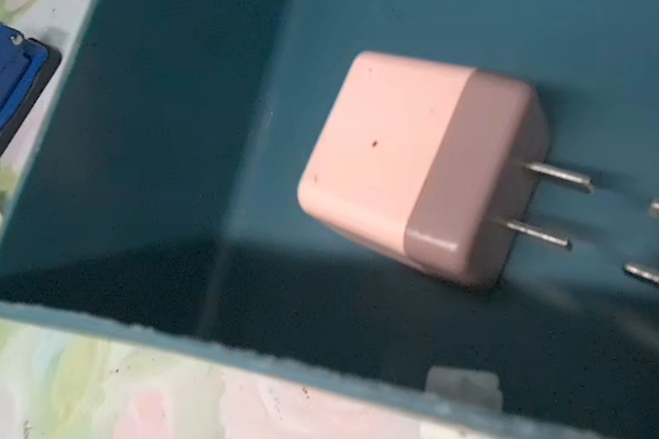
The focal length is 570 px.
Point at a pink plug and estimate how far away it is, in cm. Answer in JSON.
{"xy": [427, 164], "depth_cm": 12.0}
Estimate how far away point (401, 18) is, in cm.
15.8
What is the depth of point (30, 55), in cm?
35.5
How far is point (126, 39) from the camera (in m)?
0.129
